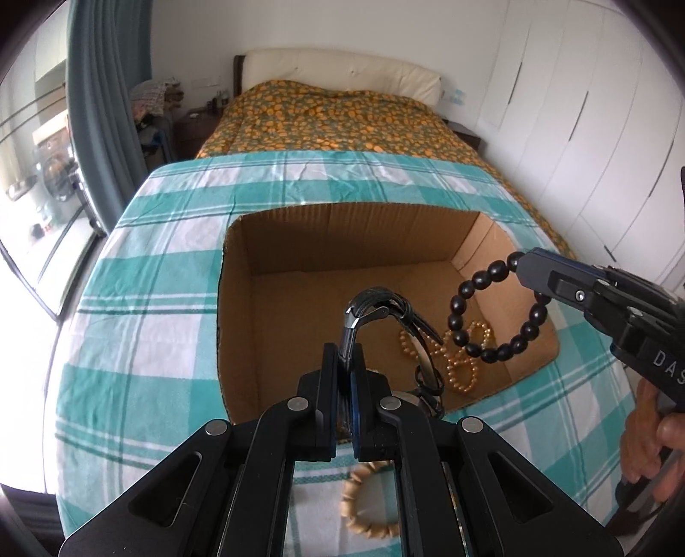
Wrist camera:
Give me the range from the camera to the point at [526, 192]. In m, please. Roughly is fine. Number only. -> 1.78
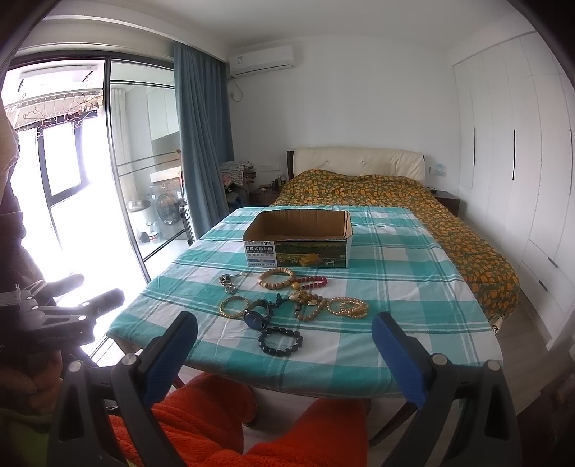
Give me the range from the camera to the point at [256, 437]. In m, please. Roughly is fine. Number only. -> 0.66
